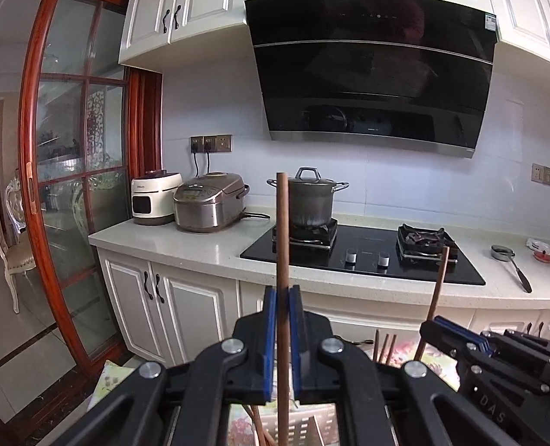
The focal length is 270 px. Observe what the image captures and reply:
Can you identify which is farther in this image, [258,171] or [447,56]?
[258,171]

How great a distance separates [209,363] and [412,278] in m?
0.756

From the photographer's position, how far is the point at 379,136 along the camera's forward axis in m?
0.999

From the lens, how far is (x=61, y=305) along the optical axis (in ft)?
3.081

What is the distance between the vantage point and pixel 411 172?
108.2 centimetres

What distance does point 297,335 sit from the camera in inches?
3.30

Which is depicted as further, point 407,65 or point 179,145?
point 179,145

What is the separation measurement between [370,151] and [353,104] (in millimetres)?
268

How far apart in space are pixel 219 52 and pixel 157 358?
5.034 ft

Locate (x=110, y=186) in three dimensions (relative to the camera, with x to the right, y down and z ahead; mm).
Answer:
(-940, -214, 1310)

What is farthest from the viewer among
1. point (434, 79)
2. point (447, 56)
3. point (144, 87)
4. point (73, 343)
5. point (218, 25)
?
point (144, 87)

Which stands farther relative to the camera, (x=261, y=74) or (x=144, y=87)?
(x=144, y=87)

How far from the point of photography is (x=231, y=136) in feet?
4.295

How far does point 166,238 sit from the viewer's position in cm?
101.9

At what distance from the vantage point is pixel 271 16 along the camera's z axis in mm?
745

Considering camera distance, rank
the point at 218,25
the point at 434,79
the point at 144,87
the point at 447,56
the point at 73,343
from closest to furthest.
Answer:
1. the point at 447,56
2. the point at 434,79
3. the point at 218,25
4. the point at 73,343
5. the point at 144,87

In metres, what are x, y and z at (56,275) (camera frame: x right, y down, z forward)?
(-1.077, 0.249, 0.973)

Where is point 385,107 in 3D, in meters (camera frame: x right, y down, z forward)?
(0.421, -0.444, 0.894)

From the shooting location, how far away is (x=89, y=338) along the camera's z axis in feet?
3.809

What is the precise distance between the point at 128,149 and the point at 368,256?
4.508ft

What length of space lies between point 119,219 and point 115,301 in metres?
0.531

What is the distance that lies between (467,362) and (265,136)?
125.9 centimetres

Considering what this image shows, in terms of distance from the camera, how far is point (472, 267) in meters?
0.718
